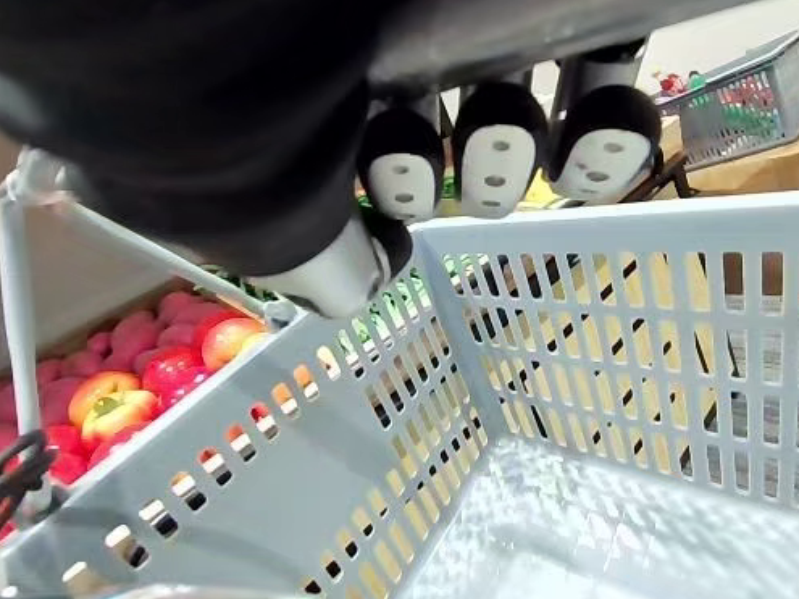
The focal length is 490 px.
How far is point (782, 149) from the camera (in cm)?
119.3
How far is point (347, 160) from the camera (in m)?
0.077
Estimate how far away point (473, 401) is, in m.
0.375
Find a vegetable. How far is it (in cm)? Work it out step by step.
Position in the image: (105, 383)
Edge pixels: (69, 412), (129, 373)
Apparent size = sqrt((129 - 69)^2 + (412 - 373)^2) = 72 px
Actual size: about 9.1 cm
Depth = focal length * actual size / apparent size = 490 * 9.1 / 72 = 61.9 cm
